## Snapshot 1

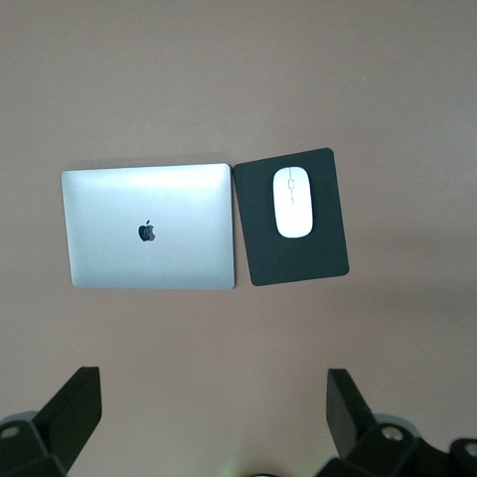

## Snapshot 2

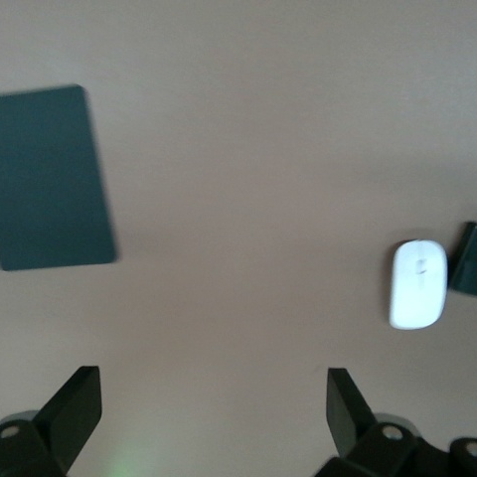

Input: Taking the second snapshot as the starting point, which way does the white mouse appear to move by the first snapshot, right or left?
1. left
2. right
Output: 1.
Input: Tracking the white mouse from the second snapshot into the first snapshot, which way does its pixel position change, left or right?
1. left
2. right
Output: 1.
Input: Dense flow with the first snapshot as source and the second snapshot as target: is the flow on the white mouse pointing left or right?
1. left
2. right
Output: 2.
